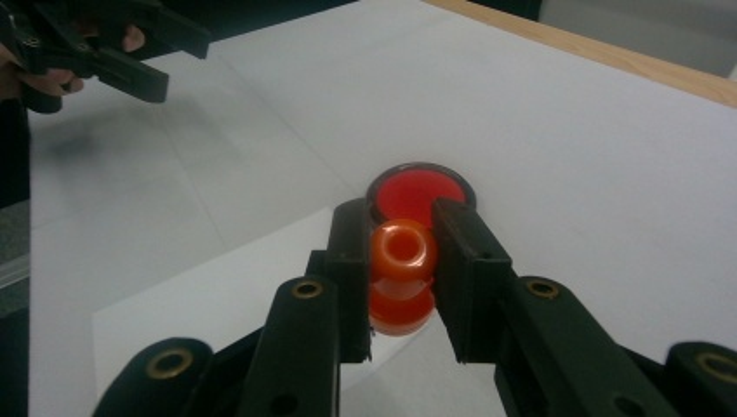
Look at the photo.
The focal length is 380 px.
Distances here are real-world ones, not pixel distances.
Checking: how far is the spot at pixel (117, 264) from the spot at pixel (614, 58)?
Answer: approx. 512 mm
Of the spot at pixel (614, 58) and the spot at pixel (588, 167), which has the smaller depth?
Answer: the spot at pixel (588, 167)
Please tell me the depth of the spot at pixel (482, 86) as seen from the camera.
Answer: approx. 359 mm
